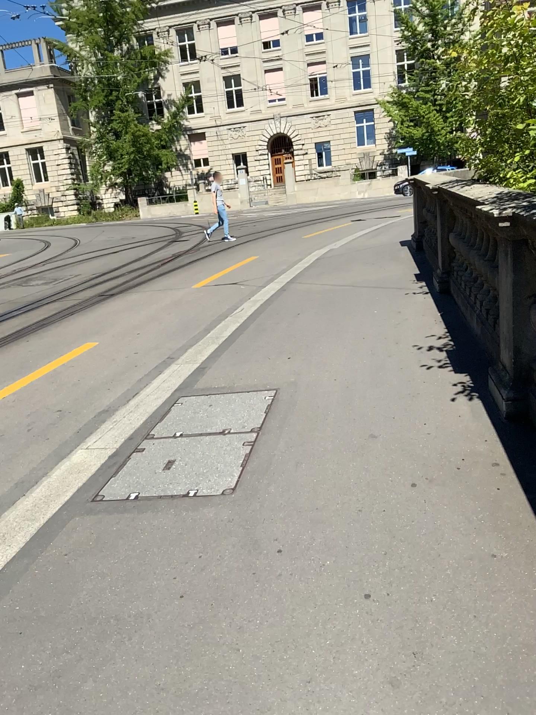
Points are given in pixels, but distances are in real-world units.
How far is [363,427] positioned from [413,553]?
3.68 feet

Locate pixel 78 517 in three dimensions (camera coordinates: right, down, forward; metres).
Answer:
(-0.88, 0.74, 2.74)

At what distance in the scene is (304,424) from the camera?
11.0ft

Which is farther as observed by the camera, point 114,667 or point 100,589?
point 100,589

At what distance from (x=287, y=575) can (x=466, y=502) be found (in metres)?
0.80

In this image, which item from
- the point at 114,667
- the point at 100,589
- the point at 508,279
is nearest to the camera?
the point at 114,667

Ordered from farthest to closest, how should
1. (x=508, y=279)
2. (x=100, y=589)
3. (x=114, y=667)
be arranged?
(x=508, y=279) > (x=100, y=589) > (x=114, y=667)

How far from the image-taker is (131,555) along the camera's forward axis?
7.79 feet

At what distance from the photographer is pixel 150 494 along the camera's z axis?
287 centimetres

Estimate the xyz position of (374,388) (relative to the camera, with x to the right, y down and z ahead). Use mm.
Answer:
(655, 205, 3729)

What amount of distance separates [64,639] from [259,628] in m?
0.65

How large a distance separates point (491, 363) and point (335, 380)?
99cm

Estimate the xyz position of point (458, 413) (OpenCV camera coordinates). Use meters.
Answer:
(1.02, 0.31, 3.22)

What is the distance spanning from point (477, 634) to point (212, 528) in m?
1.13

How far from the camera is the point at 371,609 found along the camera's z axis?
1896mm

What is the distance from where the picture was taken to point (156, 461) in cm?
323

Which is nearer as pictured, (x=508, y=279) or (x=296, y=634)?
(x=296, y=634)

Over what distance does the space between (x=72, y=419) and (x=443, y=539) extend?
284 centimetres

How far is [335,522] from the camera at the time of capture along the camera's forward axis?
239 cm

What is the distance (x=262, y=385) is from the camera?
4.07m

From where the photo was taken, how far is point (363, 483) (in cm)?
265

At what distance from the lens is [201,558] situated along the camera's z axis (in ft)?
7.51
